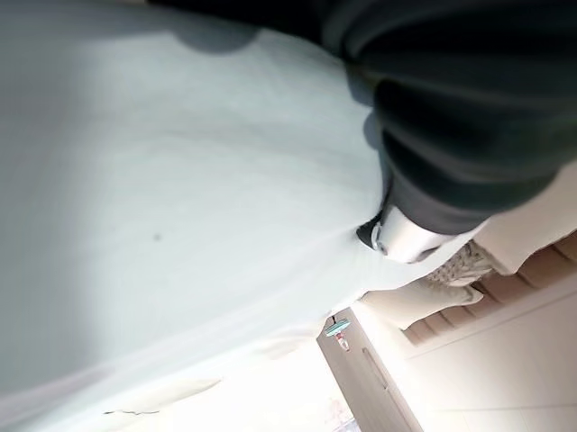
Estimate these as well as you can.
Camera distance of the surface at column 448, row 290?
Maybe 101.6 centimeters.
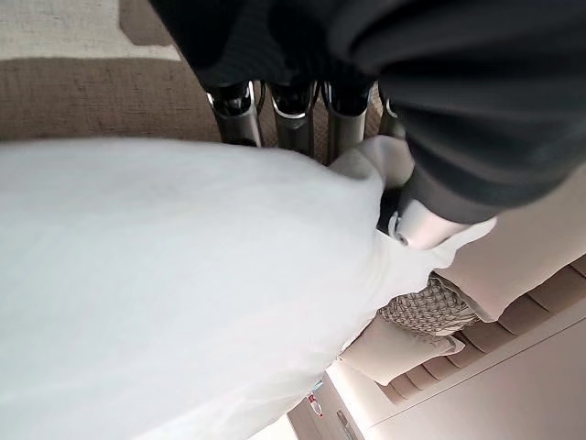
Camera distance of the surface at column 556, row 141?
Maybe 6.9 centimeters.
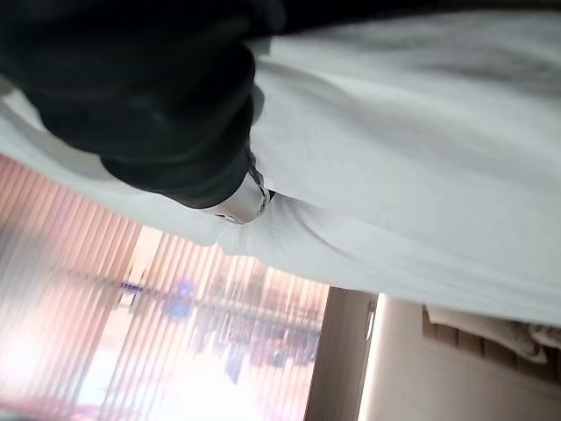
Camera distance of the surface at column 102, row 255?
Maybe 180.9 centimeters.
